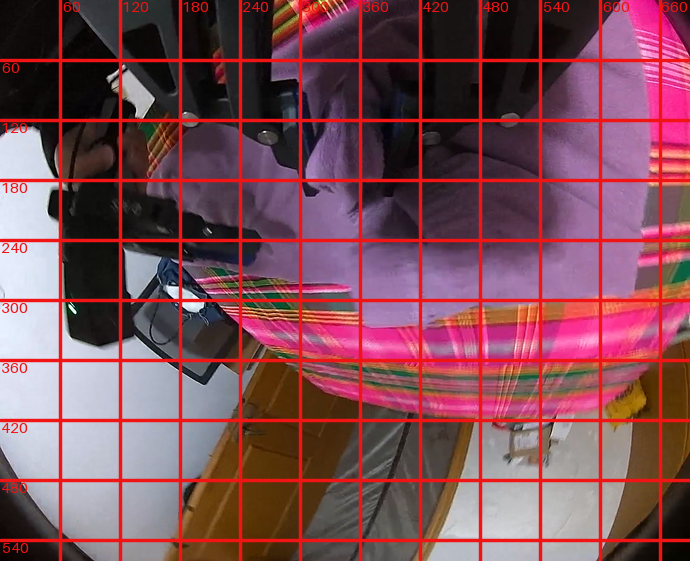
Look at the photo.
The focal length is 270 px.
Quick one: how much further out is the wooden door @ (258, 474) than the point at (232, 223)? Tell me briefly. The wooden door @ (258, 474) sits 599 millimeters further back.
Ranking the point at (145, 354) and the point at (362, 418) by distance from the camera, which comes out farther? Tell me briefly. The point at (362, 418) is farther.
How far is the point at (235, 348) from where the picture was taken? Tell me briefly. Roughly 1126 millimeters.
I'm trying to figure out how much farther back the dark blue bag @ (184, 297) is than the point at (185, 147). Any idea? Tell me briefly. The gap is 586 millimeters.
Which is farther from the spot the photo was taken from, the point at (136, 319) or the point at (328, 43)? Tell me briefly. It would be the point at (136, 319).
